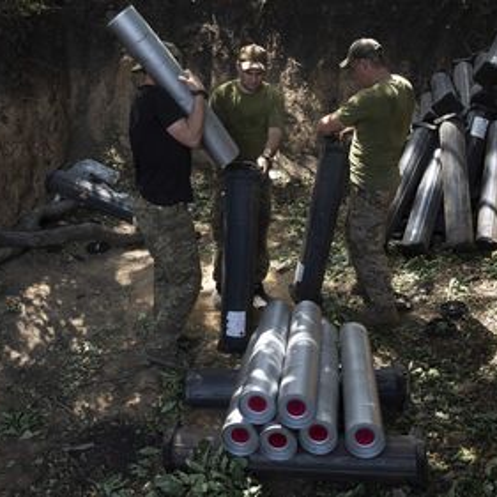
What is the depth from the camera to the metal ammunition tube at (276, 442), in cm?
493.0
